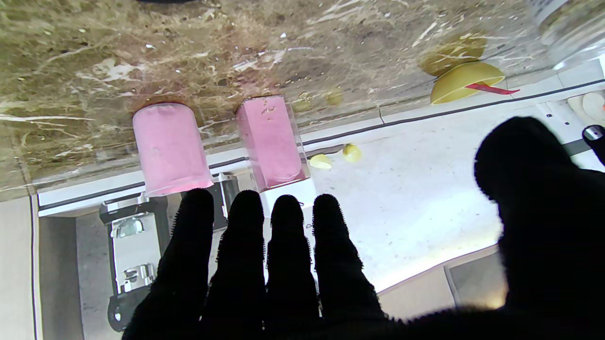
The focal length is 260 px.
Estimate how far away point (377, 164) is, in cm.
56.6
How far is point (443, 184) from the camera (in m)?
0.568
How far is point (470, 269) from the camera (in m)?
0.538
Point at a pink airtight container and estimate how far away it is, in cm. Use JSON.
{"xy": [167, 133], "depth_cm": 23.5}
